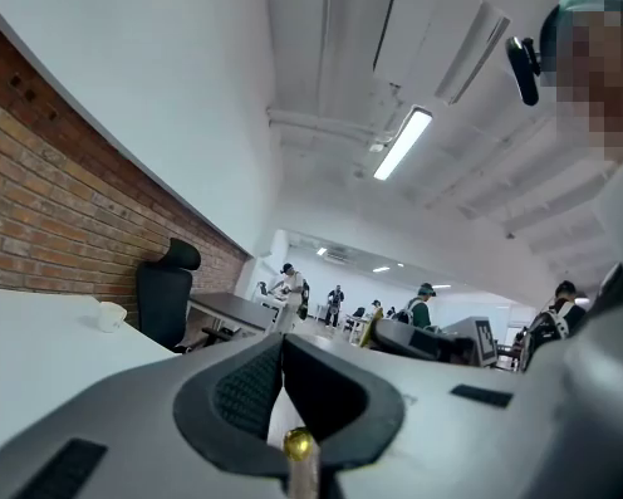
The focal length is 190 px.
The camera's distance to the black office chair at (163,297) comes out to 3 ft.
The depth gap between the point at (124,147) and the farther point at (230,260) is 7 ft.
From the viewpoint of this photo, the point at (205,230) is 5 ft away.
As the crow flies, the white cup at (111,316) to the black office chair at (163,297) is 2 ft.
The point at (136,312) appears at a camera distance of 3 ft.
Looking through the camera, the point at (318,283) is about 18 ft away.
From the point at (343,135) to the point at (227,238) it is 6 ft.
